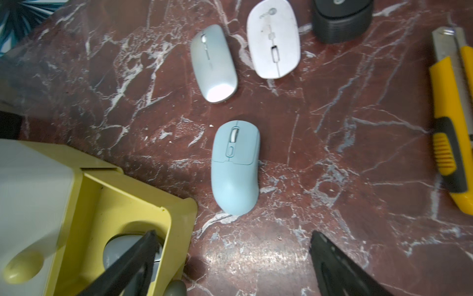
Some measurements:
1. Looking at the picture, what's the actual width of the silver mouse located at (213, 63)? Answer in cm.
5.8cm
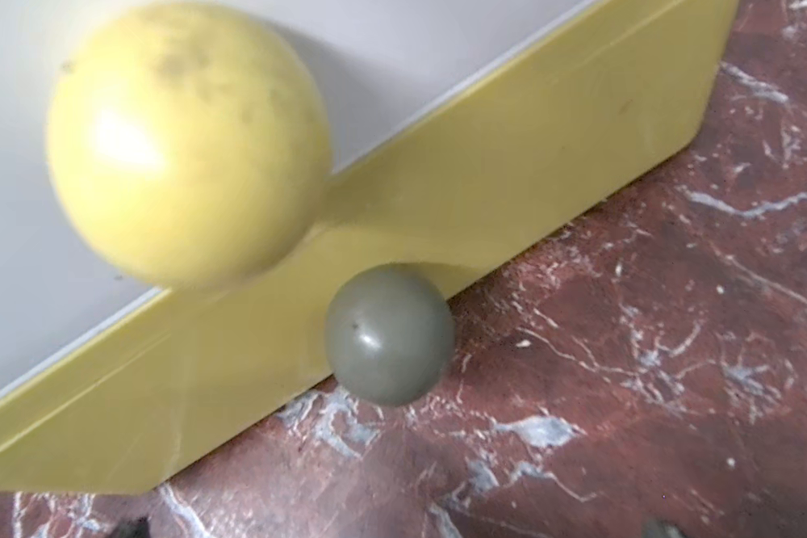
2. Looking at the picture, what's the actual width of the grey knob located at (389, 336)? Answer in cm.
2.8cm
